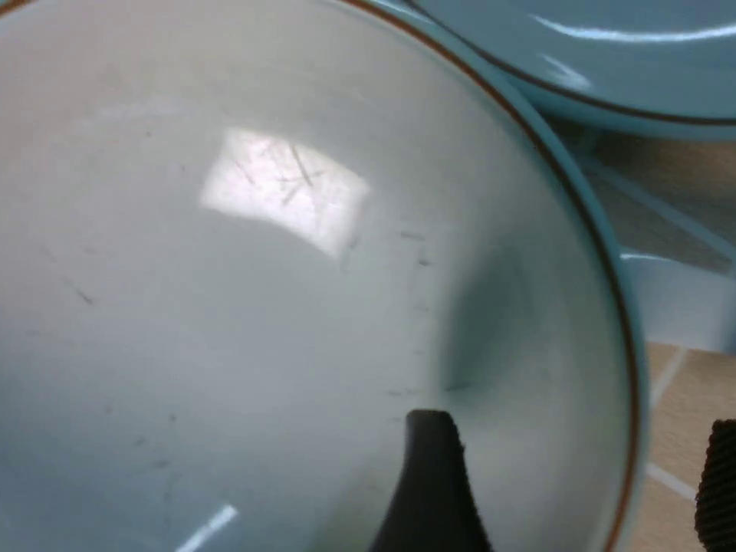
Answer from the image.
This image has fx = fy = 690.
Q1. From this vantage point, how far off is the pale blue-green bowl @ (181, 306)?
A: 13.8 cm B: 6.7 cm C: 28.4 cm D: 3.3 cm
A1. A: 13.8 cm

Q2. Estimate the real-world distance between the surface at (243, 418) and the pale blue-green bowl @ (181, 306).
A: 2.7 cm B: 4.7 cm C: 8.2 cm
A2. A: 2.7 cm

Q3. Looking at this photo, what's the depth of the surface at (279, 421)?
A: 14.2 cm B: 20.2 cm C: 40.4 cm D: 28.5 cm
A3. A: 14.2 cm

Q4. Depth ordering question: the surface at (441, 432) in front of the surface at (243, 418) relative to the camera?
A: Yes B: No
A4. A: Yes

